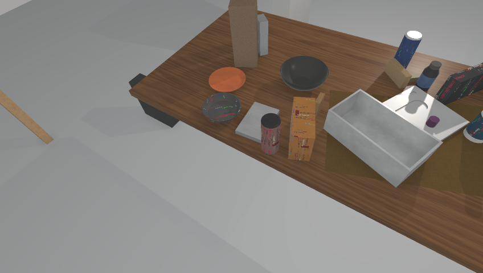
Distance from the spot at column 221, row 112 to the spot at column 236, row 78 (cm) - 17.7 centimetres
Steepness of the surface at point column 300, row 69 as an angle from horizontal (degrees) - 42 degrees
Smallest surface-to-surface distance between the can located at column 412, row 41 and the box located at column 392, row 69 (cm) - 1.0 centimetres
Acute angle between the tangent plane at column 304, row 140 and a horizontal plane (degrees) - 89 degrees
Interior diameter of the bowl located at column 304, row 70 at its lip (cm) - 16.0 centimetres
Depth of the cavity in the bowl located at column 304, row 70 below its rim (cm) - 5.8 centimetres
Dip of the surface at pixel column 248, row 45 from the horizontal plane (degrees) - 90 degrees
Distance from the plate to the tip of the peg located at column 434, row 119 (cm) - 2.4 centimetres
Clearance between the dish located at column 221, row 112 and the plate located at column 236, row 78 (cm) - 2.2 centimetres
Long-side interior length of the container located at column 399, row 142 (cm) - 24.5 centimetres
